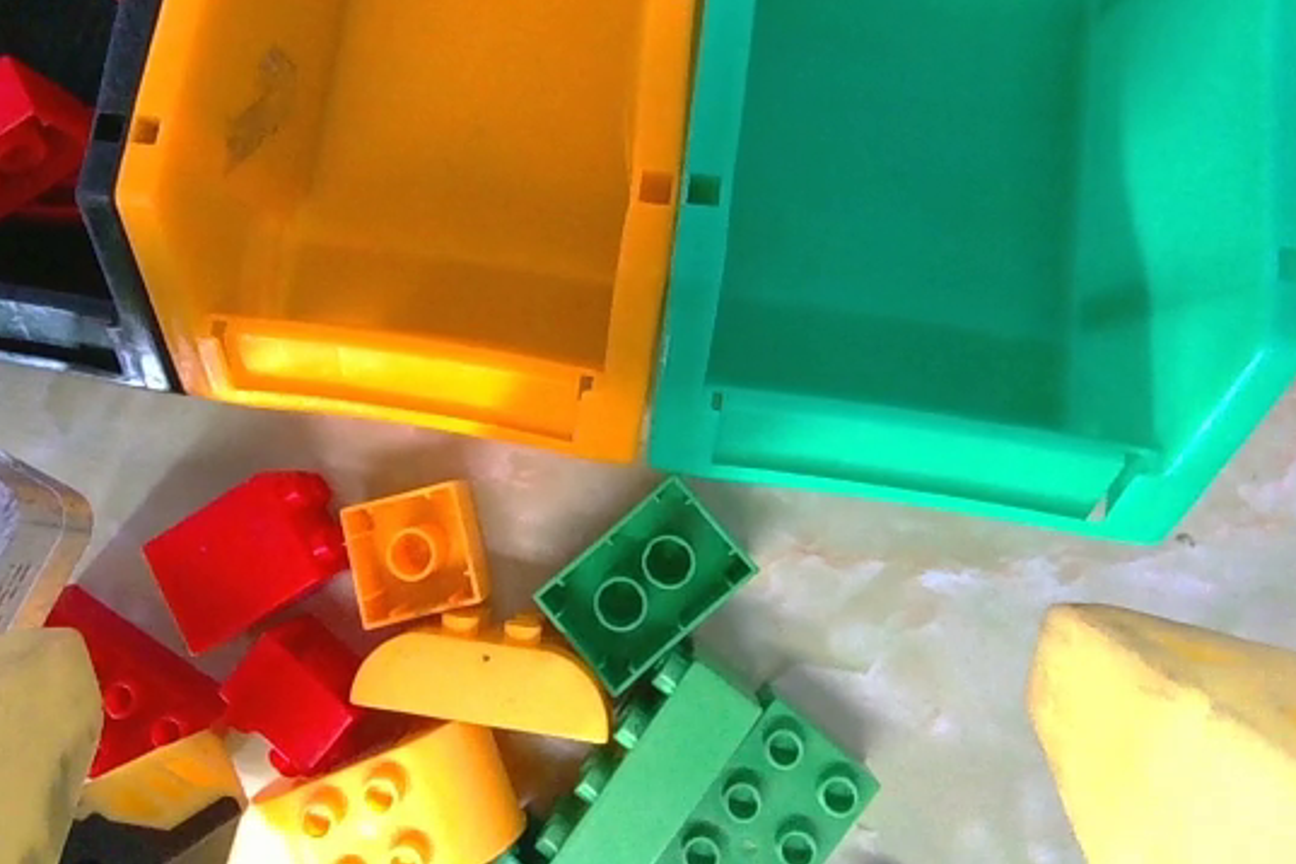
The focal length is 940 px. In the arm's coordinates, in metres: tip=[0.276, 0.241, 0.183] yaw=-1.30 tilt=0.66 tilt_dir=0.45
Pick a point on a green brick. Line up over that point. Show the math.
Green brick: at (667, 565)
Spot straight below the gripper: (642, 559)
Offset right in the picture ≈ 0.007 m
Offset up in the picture ≈ -0.002 m
Picture right, in the arm's axes = (cos(yaw), sin(yaw)) = (cos(-1.30), sin(-1.30)) = (0.267, -0.964)
Picture up, in the arm's axes = (-sin(yaw), cos(yaw)) = (0.964, 0.267)
Move = offset right × picture right + offset up × picture up = 0.007 × (0.267, -0.964) + (-0.002) × (0.964, 0.267) = (0.000, -0.007) m
New position = tip + move = (0.276, 0.241) + (0.000, -0.007) = (0.276, 0.234) m
Length of the move = √(0.000² + (-0.007)²) = 0.007 m
Lined up already (within 0.02 m)? 0.007 < 0.02, so yes
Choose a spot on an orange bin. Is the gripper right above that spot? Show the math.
Orange bin: at (399, 191)
Spot straight below the gripper: (642, 559)
Offset right in the picture ≈ -0.067 m
Offset up in the picture ≈ 0.107 m
Picture right, in the arm's axes = (cos(yaw), sin(yaw)) = (cos(-1.30), sin(-1.30)) = (0.267, -0.964)
Picture up, in the arm's axes = (-sin(yaw), cos(yaw)) = (0.964, 0.267)
Move = offset right × picture right + offset up × picture up = -0.067 × (0.267, -0.964) + 0.107 × (0.964, 0.267) = (0.085, 0.093) m
New position = tip + move = (0.276, 0.241) + (0.085, 0.093) = (0.361, 0.334) m
Length of the move = √(0.085² + 0.093²) = 0.126 m
Lined up (within 0.02 m)? 0.126 ≥ 0.02, so no
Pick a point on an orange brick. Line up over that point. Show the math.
Orange brick: at (416, 541)
Spot straight below the gripper: (642, 559)
Offset right in the picture ≈ -0.060 m
Offset up in the picture ≈ 0.006 m
Picture right, in the arm's axes = (cos(yaw), sin(yaw)) = (cos(-1.30), sin(-1.30)) = (0.267, -0.964)
Picture up, in the arm's axes = (-sin(yaw), cos(yaw)) = (0.964, 0.267)
Move = offset right × picture right + offset up × picture up = -0.060 × (0.267, -0.964) + 0.006 × (0.964, 0.267) = (-0.010, 0.059) m
New position = tip + move = (0.276, 0.241) + (-0.010, 0.059) = (0.266, 0.300) m
Length of the move = √((-0.010)² + 0.059²) = 0.060 m
Lined up already (within 0.02 m)? 0.060 ≥ 0.02, so no
